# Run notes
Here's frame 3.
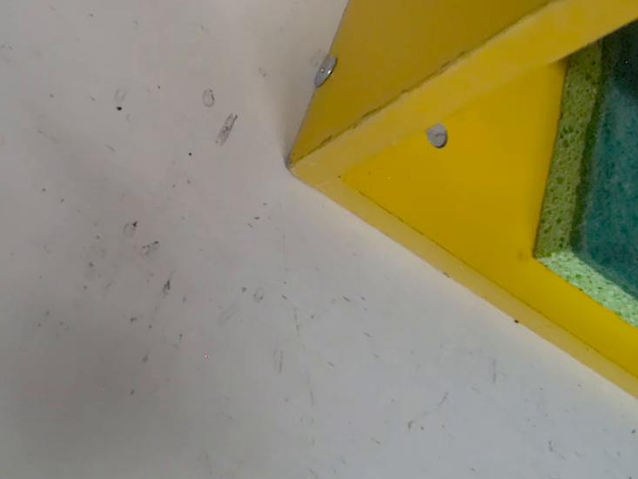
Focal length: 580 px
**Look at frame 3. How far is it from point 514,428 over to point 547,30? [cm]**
14.8 centimeters.

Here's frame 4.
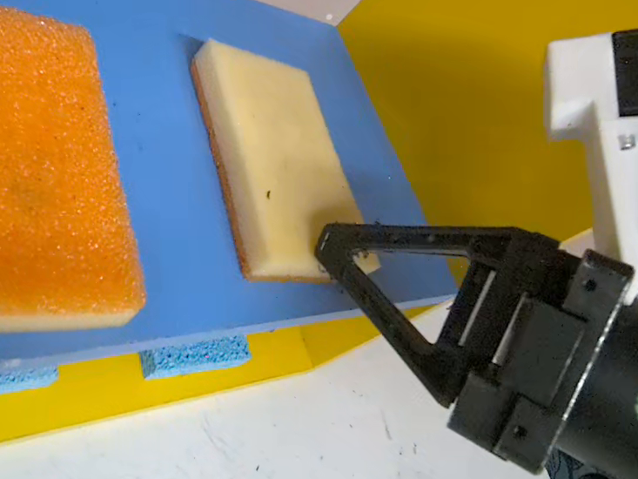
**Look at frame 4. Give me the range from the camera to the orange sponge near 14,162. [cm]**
17.6 centimeters.

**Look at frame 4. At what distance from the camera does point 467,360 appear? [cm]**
22.3 centimeters.

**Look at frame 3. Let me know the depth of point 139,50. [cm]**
17.4 centimeters.

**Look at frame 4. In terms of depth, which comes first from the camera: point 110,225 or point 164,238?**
Point 110,225.

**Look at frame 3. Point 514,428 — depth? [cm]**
22.7 centimeters.

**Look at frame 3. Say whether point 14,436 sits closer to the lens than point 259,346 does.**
Yes.

